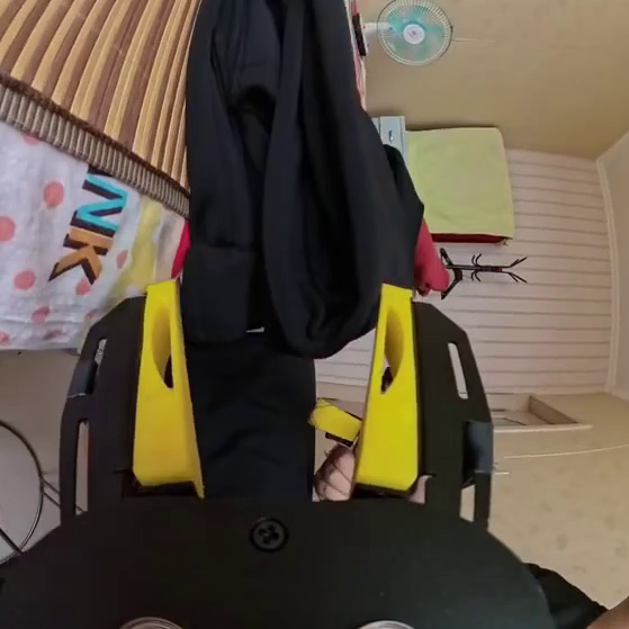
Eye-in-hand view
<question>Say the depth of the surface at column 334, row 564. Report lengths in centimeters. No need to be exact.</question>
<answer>5 cm.</answer>
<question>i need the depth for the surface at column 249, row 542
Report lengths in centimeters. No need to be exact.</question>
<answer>5 cm.</answer>
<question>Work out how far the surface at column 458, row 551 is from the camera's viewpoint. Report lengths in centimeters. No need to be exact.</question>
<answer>5 cm.</answer>
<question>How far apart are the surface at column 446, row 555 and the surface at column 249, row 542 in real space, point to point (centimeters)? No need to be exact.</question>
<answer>4 cm.</answer>
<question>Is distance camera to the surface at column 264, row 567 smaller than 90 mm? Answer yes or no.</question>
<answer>Yes.</answer>
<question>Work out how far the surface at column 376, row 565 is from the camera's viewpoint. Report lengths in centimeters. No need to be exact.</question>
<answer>5 cm.</answer>
